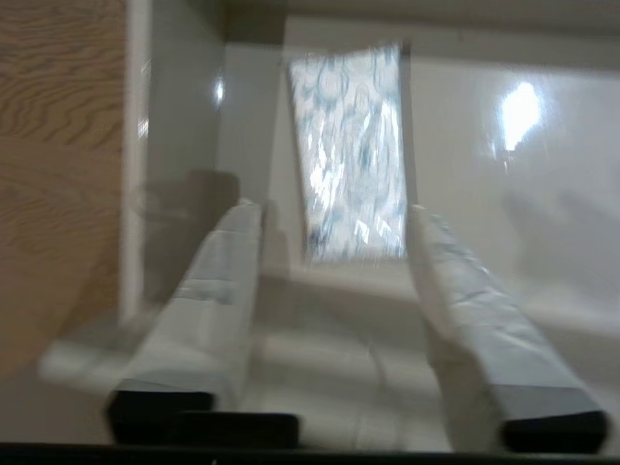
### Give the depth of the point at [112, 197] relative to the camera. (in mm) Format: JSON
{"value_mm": 918}

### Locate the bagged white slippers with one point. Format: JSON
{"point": null}

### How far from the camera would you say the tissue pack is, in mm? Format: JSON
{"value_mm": 399}

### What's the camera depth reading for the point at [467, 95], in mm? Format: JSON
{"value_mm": 411}

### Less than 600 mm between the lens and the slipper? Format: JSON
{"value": null}

